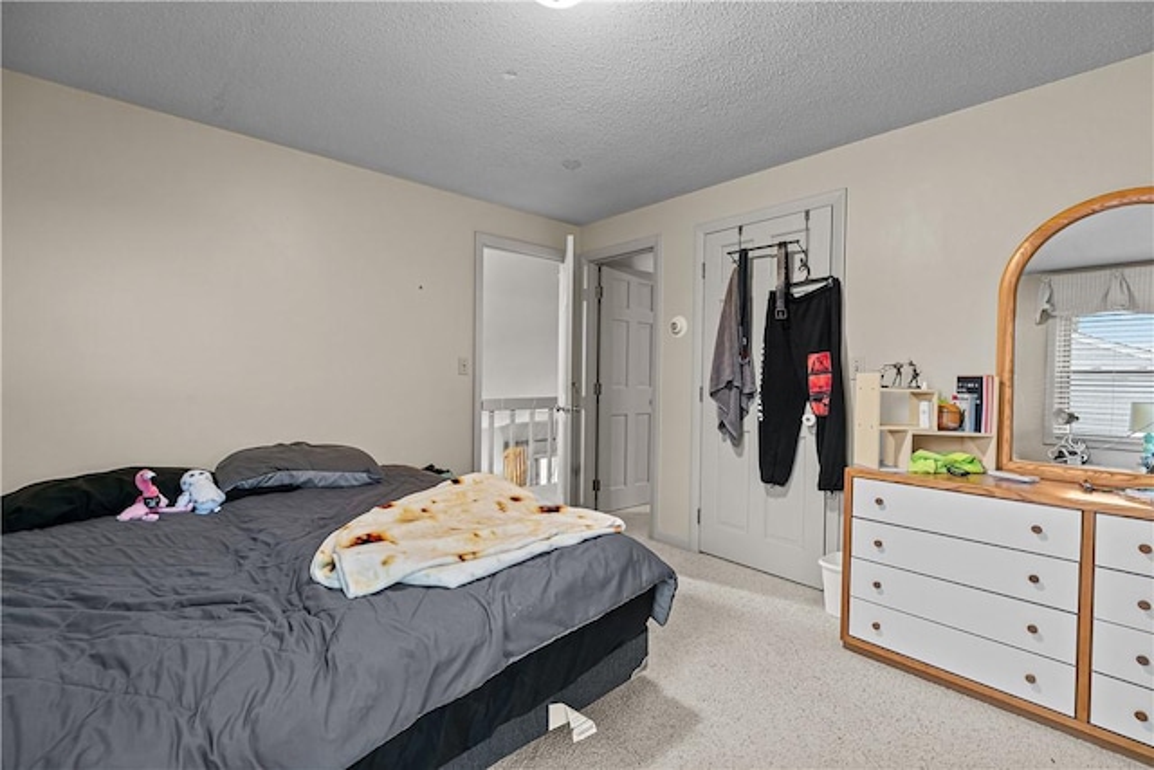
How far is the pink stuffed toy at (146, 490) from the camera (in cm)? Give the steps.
Edge pixels: (144, 468), (144, 521)
Physical span ≈ 21.8 cm
Span in pixels = 521 - 468 = 53 px
Focal length ≈ 540 px
Depth = focal length × physical span / span in pixels = 540 × 21.8 / 53 = 222.1 cm
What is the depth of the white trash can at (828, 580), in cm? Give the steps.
Edge pixels: (832, 552), (832, 616)
Physical span ≈ 32.5 cm
Span in pixels = 616 - 552 = 64 px
Depth = focal length × physical span / span in pixels = 540 × 32.5 / 64 = 274.2 cm
